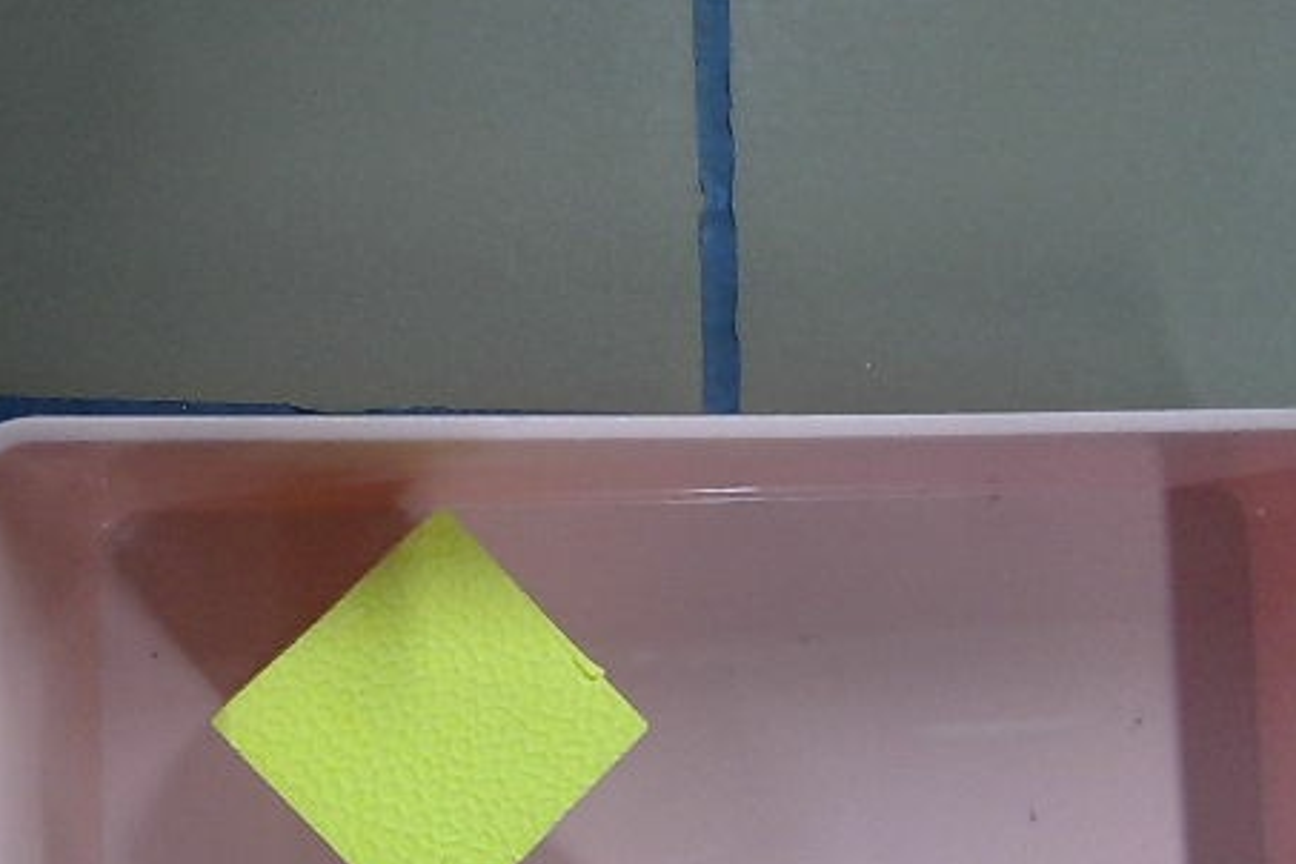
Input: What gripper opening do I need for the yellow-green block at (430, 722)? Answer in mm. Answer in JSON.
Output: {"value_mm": 60}
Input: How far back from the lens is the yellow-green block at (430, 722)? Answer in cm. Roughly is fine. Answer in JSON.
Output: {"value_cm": 26}
